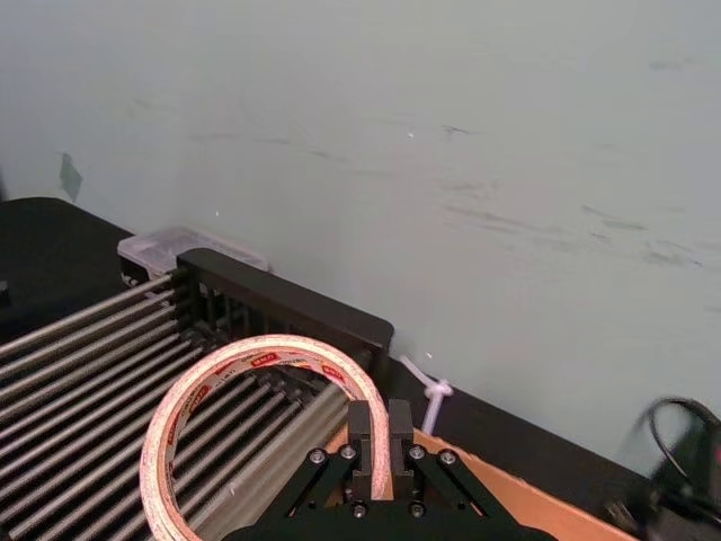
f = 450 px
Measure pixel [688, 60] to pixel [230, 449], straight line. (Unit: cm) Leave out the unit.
37.4
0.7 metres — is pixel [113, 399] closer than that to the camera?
yes
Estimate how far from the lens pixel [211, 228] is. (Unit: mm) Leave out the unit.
538
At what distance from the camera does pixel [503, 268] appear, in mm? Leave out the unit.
345
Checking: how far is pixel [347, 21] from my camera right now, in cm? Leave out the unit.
34.6
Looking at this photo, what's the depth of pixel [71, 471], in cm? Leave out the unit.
28.1
